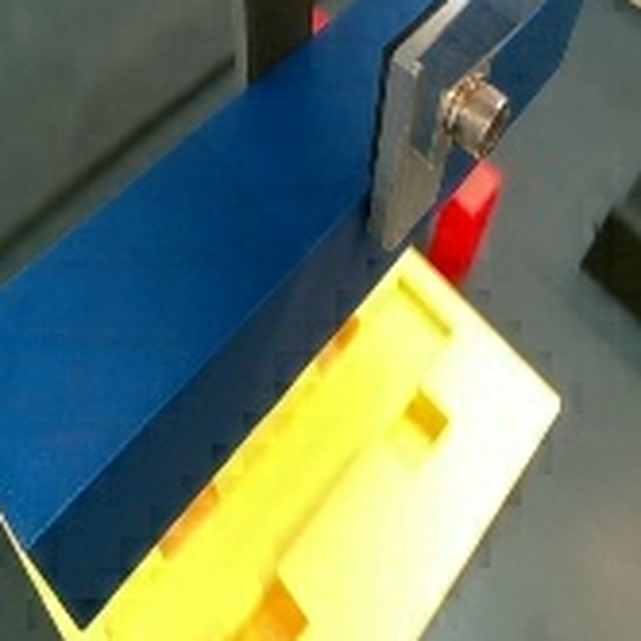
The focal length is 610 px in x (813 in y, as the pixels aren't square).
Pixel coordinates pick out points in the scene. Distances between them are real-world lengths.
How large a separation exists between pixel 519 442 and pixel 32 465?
10.21 inches

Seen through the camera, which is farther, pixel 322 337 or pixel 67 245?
pixel 322 337

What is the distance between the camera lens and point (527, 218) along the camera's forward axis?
0.44m

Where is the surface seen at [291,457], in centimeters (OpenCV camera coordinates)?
(-1.5, 5.1, 30.7)

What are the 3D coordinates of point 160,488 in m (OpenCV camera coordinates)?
(-0.030, 0.024, 0.115)

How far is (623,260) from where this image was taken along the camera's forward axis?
15.55 inches

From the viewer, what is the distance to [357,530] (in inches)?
11.28

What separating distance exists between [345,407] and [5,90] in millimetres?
267

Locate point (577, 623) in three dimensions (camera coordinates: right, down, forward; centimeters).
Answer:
(13.4, 11.9, 33.0)

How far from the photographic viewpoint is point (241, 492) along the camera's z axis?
29.9cm

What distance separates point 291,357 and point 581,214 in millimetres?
368

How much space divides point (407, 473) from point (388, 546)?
0.03 metres

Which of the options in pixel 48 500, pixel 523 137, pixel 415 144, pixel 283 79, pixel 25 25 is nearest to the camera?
pixel 48 500

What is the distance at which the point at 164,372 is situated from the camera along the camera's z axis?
10.7cm

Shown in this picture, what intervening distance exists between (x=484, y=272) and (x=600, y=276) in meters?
0.08

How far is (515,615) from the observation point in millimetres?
329

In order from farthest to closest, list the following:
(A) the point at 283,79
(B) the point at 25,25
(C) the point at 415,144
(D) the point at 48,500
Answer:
(B) the point at 25,25, (A) the point at 283,79, (C) the point at 415,144, (D) the point at 48,500

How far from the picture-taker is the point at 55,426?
0.327 feet

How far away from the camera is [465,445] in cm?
30.7

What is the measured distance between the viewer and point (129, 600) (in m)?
0.28

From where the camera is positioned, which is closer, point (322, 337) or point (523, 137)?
point (322, 337)

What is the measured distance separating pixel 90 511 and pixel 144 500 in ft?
0.04

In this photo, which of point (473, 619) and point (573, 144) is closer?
point (473, 619)
